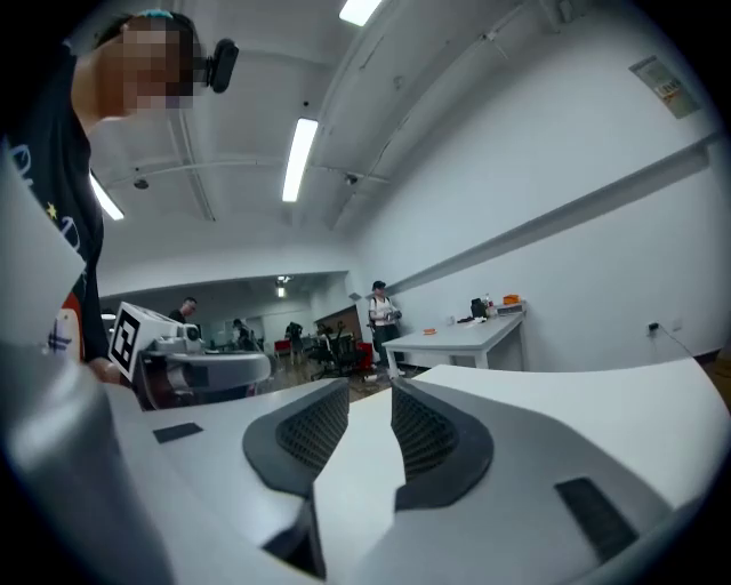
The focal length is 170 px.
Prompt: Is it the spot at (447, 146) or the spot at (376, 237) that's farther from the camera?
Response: the spot at (376, 237)

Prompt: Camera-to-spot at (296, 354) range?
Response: approx. 5.19 m

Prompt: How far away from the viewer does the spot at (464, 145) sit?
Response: approx. 1.38 m

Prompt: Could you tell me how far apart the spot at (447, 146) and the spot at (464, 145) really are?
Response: approx. 0.23 m

